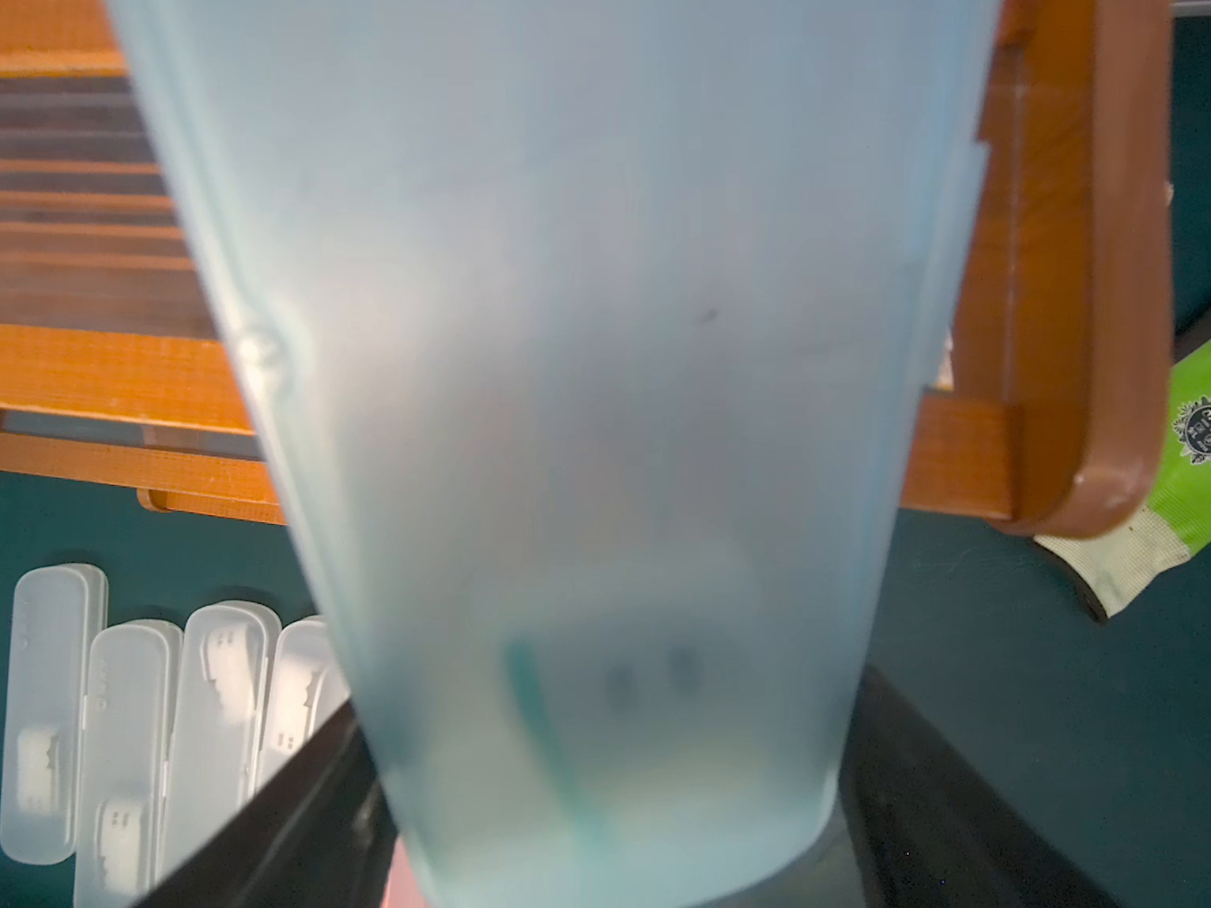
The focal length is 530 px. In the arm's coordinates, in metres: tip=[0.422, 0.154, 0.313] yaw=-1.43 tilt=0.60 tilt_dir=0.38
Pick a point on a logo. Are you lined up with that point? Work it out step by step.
Logo: at (1209, 422)
Going straight down, the gripper lands at: (671, 549)
Offset right in the image ≈ 0.323 m
Offset up in the image ≈ 0.079 m
Image right, in the arm's axes = (cos(yaw), sin(yaw)) = (cos(-1.43), sin(-1.43)) = (0.140, -0.990)
Image up, in the arm's axes = (-sin(yaw), cos(yaw)) = (0.990, 0.140)
Move = offset right × image right + offset up × image up = 0.323 × (0.140, -0.990) + 0.079 × (0.990, 0.140) = (0.123, -0.309) m
Target = tip + move = (0.422, 0.154) + (0.123, -0.309) = (0.545, -0.155) m
Distance to move = √(0.123² + (-0.309)²) = 0.333 m
Lined up (within 0.02 m)? 0.333 ≥ 0.02, so no
